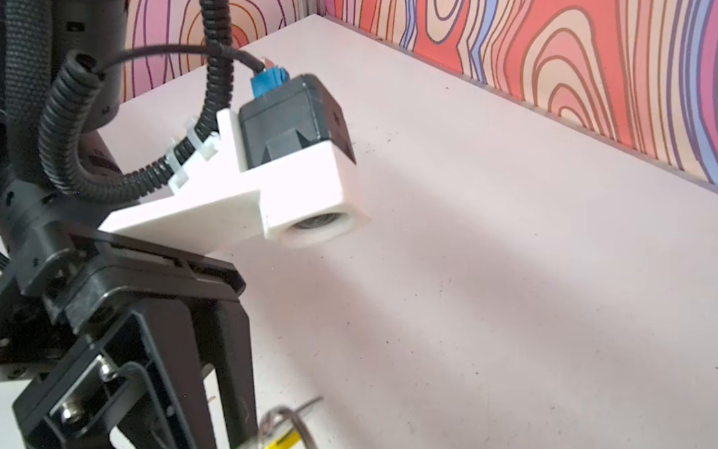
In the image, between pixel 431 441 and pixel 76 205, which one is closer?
pixel 76 205

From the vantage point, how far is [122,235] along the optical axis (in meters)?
0.151

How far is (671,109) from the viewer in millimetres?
523

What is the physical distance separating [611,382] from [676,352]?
0.062m

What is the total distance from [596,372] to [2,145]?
0.401 metres

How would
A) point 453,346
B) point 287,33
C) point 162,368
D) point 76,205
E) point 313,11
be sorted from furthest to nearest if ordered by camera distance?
point 313,11, point 287,33, point 453,346, point 76,205, point 162,368

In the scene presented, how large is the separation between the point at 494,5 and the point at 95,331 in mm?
612

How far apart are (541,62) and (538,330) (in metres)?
0.354

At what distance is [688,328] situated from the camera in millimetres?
389

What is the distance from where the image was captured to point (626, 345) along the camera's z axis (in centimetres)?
37.8

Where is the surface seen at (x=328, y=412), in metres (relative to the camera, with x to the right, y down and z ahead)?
(-0.025, 0.131, 0.335)

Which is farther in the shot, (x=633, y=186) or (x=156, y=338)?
(x=633, y=186)

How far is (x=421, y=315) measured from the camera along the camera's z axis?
0.392 m

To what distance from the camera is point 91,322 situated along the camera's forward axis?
0.131m

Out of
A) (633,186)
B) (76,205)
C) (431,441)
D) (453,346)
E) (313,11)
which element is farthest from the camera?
(313,11)

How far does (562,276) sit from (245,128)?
0.355 metres

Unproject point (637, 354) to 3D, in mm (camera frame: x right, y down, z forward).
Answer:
(210, 93, 373)

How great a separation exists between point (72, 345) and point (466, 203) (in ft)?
1.325

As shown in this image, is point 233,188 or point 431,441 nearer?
point 233,188

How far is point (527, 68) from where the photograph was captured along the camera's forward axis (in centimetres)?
61.3

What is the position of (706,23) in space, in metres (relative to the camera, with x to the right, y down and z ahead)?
(0.326, -0.179, 0.470)

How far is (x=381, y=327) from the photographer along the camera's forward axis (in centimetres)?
38.3

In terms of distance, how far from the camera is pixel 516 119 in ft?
1.912
